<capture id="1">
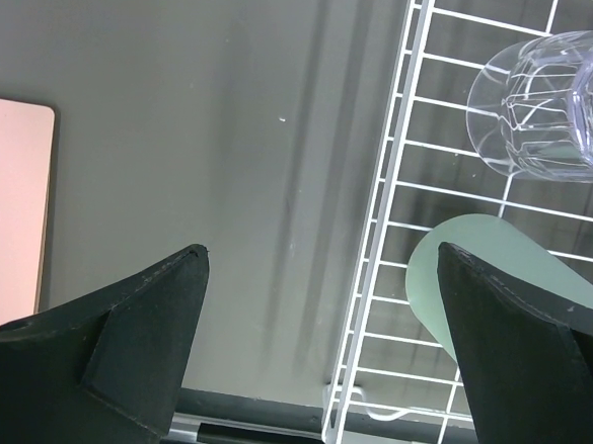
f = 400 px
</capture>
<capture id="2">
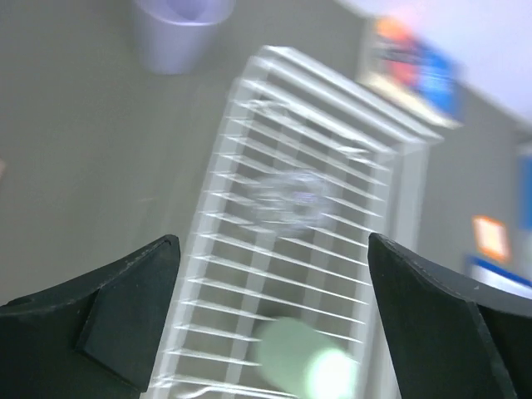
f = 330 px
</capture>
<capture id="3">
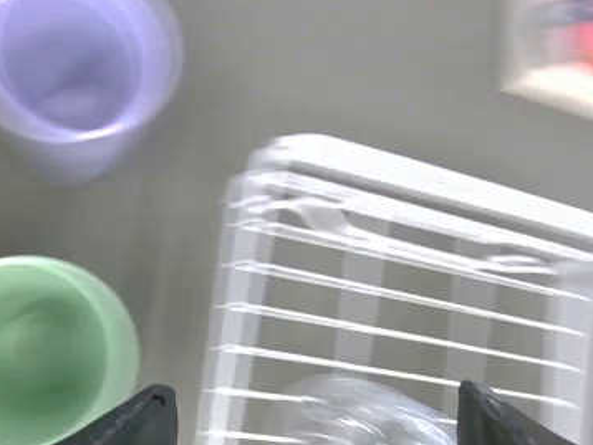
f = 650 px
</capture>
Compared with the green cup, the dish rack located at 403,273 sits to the right in the photo.
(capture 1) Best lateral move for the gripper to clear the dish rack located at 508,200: left.
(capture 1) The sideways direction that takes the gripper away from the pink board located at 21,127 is right.
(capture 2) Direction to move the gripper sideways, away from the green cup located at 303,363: left.
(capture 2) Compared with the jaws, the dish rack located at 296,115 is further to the right in the image.
